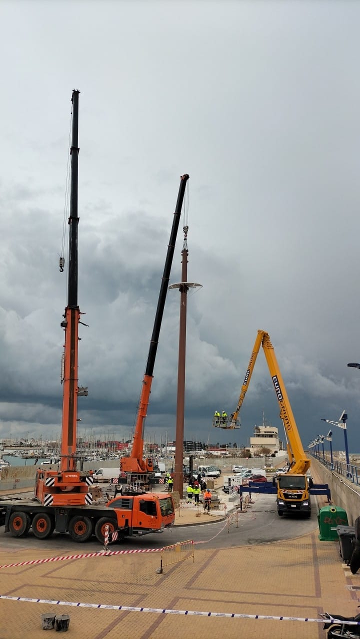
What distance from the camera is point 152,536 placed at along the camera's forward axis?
66.3 feet

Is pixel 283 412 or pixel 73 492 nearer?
pixel 73 492

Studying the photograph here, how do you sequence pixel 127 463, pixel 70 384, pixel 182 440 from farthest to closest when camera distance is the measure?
pixel 182 440 → pixel 127 463 → pixel 70 384

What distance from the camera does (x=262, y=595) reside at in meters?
11.9

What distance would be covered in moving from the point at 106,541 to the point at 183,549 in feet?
9.35

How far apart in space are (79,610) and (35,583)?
2463 mm

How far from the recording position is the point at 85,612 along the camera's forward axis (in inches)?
427

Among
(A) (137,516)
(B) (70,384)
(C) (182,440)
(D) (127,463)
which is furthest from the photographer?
(C) (182,440)

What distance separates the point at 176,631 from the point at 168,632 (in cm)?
19

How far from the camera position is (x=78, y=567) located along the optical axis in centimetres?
1462

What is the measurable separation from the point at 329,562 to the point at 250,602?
5.46 meters

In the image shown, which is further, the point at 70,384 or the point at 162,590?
the point at 70,384

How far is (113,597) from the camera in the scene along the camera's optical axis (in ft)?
38.3

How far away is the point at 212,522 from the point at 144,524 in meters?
8.39

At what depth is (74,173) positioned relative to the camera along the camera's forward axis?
24750 millimetres

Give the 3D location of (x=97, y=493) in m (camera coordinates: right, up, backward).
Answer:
(-3.81, -8.04, -21.17)

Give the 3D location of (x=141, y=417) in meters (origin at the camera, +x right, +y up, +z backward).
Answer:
(-2.32, -5.92, -27.86)

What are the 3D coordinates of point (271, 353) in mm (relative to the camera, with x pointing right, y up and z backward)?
(6249, -2345, -31500)

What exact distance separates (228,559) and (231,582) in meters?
3.03

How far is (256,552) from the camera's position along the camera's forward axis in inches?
675

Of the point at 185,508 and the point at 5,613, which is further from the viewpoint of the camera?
the point at 185,508

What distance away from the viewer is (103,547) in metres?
17.8

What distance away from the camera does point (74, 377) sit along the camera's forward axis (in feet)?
69.6
